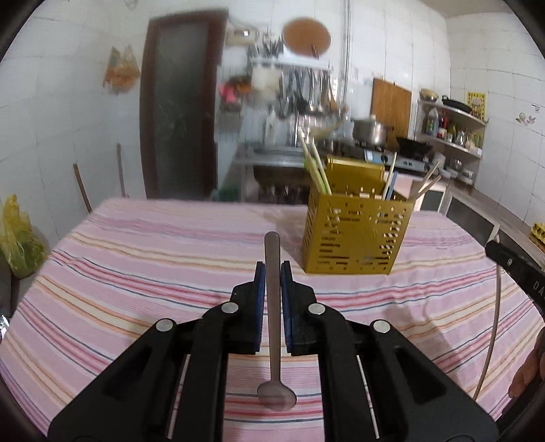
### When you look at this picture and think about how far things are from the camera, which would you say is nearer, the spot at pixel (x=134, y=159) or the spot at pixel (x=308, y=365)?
The spot at pixel (x=308, y=365).

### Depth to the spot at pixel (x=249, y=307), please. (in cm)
Approx. 7.7 centimetres.

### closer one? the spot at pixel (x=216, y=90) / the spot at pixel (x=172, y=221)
The spot at pixel (x=172, y=221).

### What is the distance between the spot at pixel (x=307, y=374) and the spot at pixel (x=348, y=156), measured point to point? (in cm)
Approx. 136.5 centimetres.

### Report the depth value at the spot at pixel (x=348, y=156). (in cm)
Approx. 131.3 centimetres.

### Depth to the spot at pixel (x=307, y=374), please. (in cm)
Approx. 16.6 centimetres.

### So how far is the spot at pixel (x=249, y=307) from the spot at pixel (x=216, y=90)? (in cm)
Approx. 159.3 centimetres.

